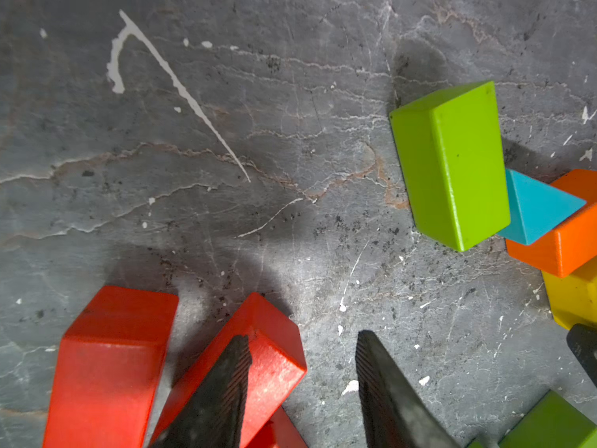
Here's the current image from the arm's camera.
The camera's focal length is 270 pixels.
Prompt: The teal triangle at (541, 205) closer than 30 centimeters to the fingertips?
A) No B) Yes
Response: B

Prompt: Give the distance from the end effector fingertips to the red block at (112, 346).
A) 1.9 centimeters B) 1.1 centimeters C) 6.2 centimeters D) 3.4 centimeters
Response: C

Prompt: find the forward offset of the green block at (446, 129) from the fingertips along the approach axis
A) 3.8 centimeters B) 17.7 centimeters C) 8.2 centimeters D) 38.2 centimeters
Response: A

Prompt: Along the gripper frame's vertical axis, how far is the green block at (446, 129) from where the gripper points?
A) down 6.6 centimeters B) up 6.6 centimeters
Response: B

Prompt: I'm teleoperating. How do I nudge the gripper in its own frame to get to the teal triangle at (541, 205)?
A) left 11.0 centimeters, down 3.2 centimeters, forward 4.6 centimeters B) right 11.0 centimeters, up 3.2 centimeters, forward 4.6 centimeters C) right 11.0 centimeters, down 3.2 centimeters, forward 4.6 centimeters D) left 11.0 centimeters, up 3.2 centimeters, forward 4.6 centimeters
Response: B

